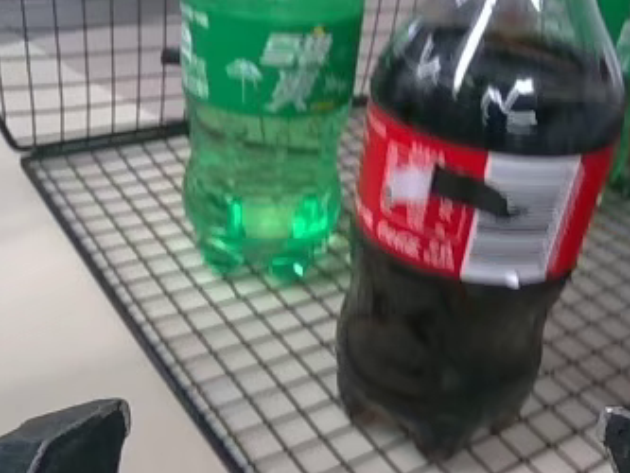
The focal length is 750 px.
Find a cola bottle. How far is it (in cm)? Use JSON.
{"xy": [496, 108], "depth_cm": 17.1}
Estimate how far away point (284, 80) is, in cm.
24.8
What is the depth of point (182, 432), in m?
0.243
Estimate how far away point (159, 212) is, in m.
0.345
